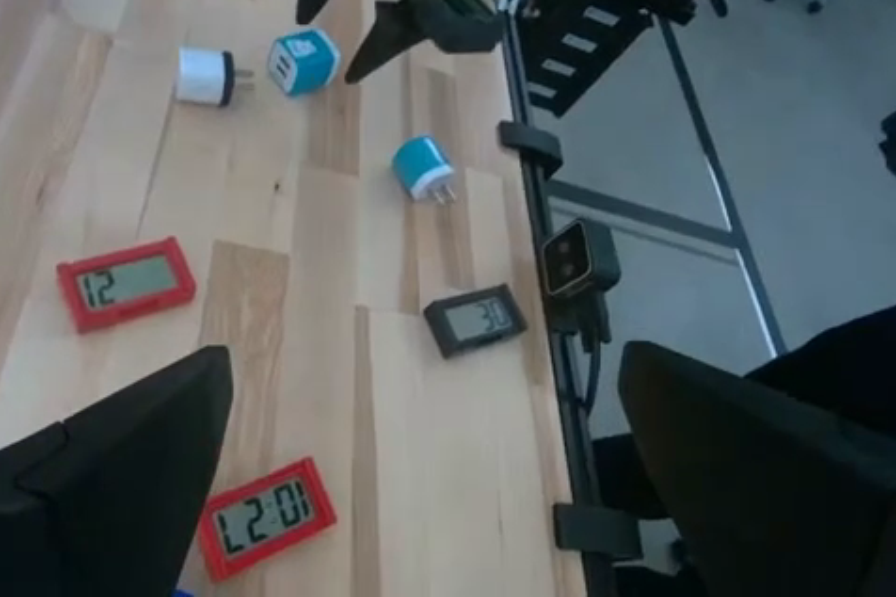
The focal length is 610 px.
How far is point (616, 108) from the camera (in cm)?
222.2
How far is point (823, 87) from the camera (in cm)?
301.4
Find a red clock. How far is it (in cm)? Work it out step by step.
Location: (272, 513)
Endpoints: (201, 547), (322, 486)
Size in the image = sqrt((322 - 201)**2 + (547 - 486)**2) = 136 px
Actual size ~ 6.2 cm
Distance = focal length * actual size / size in the image = 610 * 6.2 / 136 = 27.8 cm
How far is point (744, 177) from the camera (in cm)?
231.8
